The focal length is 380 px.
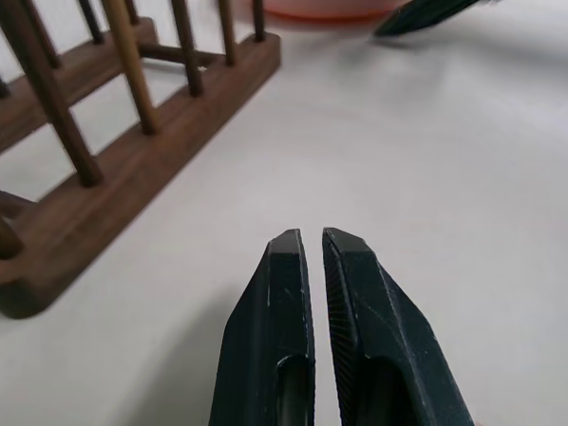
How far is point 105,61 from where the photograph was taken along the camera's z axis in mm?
244

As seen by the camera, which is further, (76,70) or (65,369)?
(76,70)

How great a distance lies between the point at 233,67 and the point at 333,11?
4.96 inches

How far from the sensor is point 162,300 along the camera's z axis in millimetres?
132

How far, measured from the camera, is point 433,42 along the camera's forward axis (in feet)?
0.879

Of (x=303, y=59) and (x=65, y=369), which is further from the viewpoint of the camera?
(x=303, y=59)

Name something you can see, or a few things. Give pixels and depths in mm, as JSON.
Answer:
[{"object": "rack", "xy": [116, 160], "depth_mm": 161}]

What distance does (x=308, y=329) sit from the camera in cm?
6.4

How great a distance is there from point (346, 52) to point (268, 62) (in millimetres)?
61

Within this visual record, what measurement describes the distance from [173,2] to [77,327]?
13.6 cm

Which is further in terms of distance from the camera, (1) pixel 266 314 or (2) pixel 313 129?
(2) pixel 313 129

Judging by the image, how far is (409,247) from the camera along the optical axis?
0.146 m

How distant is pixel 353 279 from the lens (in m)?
0.073

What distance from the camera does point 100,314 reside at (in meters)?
0.129

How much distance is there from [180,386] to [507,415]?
9.4 centimetres

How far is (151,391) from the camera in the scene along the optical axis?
0.365 ft

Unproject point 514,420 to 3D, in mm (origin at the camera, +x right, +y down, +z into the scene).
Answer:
(64, 58, 104)

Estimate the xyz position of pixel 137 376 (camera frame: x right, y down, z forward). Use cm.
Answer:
(-4.5, 5.0, 11.4)
